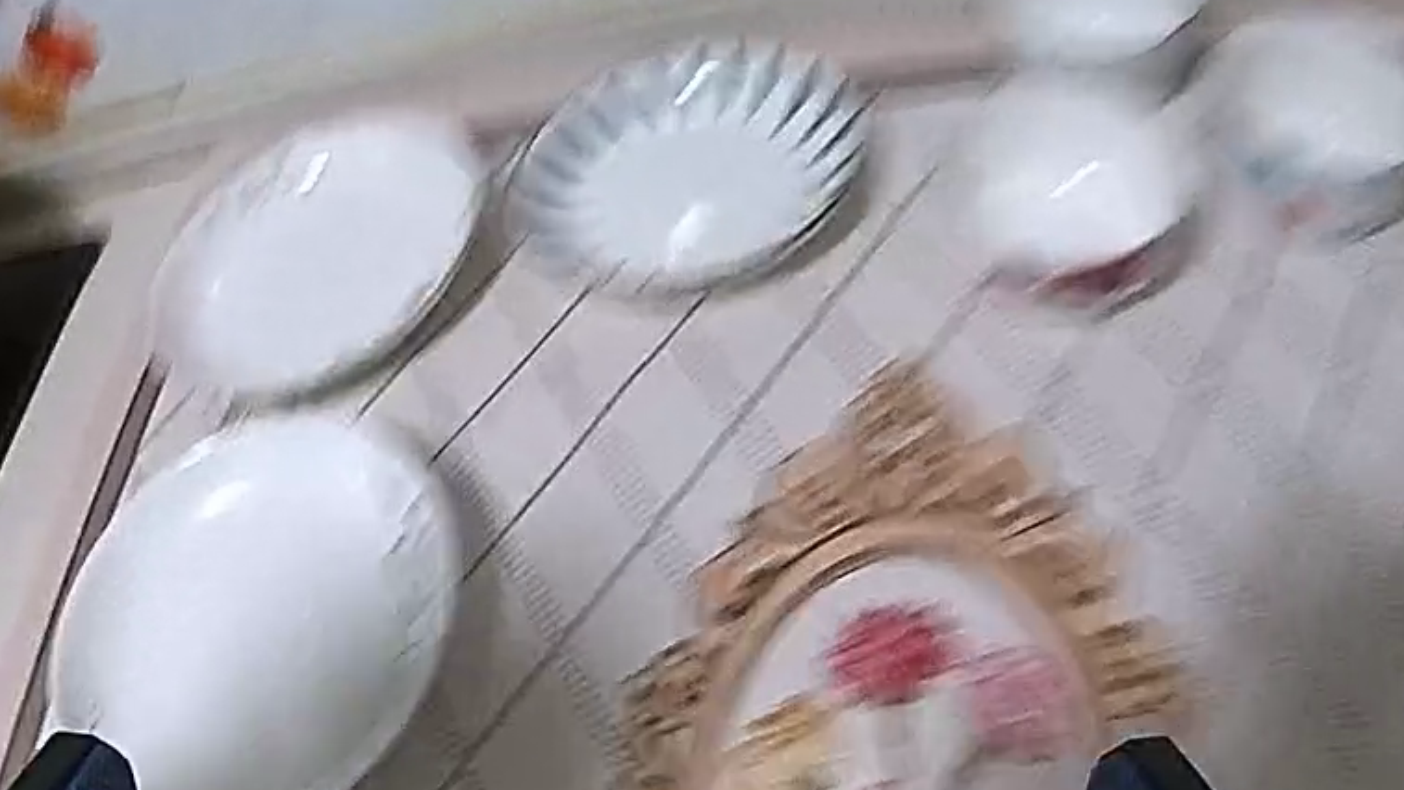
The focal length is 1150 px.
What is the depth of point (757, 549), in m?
0.46
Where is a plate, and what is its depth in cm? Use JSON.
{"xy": [683, 173], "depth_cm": 61.4}
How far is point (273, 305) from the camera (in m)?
0.65
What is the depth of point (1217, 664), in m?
0.38
